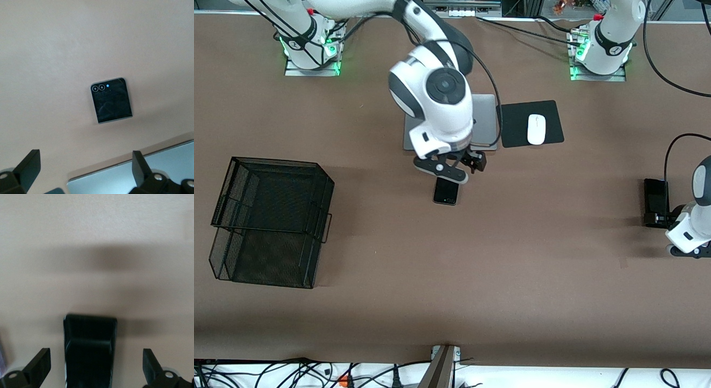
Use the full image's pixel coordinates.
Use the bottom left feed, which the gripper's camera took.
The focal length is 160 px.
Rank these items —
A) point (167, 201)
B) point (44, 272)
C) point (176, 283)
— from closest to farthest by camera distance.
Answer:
point (167, 201), point (176, 283), point (44, 272)

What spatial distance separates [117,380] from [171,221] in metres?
0.23

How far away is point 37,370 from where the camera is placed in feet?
0.41

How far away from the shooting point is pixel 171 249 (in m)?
0.16

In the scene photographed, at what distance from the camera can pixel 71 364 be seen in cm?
21.9

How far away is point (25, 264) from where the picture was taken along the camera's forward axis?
7.70 inches

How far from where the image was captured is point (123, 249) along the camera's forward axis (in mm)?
171

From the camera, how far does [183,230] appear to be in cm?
15.5

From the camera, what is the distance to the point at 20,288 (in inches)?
8.19

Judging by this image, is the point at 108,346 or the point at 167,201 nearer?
the point at 167,201

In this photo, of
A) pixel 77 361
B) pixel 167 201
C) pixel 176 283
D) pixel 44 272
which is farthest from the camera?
pixel 77 361

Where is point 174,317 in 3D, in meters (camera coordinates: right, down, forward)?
(0.097, 0.033, 0.188)

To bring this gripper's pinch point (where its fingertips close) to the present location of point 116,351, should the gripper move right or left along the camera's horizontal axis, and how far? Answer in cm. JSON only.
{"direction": "right", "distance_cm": 2.8}

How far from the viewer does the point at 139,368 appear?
22.1 cm

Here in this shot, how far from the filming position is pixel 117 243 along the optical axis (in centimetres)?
17.0

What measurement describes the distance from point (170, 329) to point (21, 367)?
235mm

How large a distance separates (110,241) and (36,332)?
163 mm

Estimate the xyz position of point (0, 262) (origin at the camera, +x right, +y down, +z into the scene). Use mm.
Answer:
(-118, -35, 199)

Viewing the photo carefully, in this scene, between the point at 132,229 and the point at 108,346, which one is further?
the point at 108,346

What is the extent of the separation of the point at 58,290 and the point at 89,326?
60mm

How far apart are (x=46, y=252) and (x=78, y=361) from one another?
14.7 centimetres

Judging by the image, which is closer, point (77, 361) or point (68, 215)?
point (68, 215)

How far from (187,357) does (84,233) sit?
0.680ft

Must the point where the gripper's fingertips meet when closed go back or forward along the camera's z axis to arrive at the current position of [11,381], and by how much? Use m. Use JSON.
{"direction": "back", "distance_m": 0.064}

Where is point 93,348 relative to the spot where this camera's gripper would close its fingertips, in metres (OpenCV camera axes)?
(-0.004, 0.011, 0.041)

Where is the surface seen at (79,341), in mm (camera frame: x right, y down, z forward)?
(-23, 66, 205)

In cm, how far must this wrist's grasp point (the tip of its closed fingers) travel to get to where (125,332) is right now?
5.7
